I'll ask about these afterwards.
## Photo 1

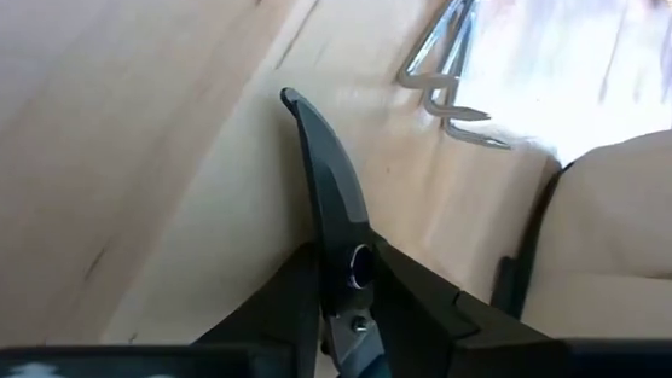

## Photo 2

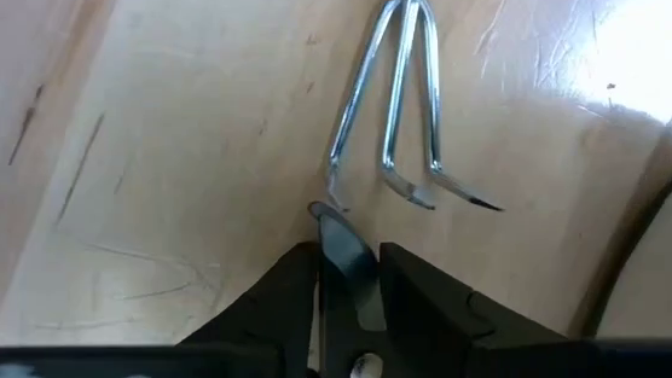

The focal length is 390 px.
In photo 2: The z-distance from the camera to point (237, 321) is 6.3 centimetres.
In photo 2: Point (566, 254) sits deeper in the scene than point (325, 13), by 4.6 centimetres.
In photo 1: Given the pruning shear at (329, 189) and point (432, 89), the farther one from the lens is point (432, 89).
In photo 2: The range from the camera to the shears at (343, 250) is 10.1 centimetres.
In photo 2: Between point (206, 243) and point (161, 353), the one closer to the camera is point (161, 353).
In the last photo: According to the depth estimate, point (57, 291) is 8.5 centimetres from the camera.
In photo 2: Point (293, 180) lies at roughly 10.0 centimetres from the camera.
